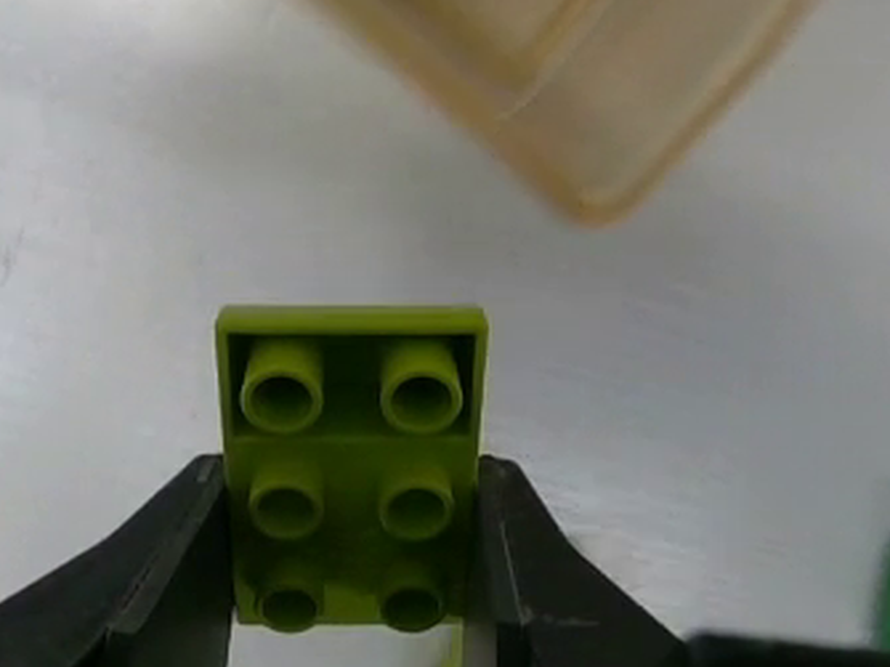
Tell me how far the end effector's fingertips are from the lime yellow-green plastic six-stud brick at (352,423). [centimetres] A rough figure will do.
2 cm.

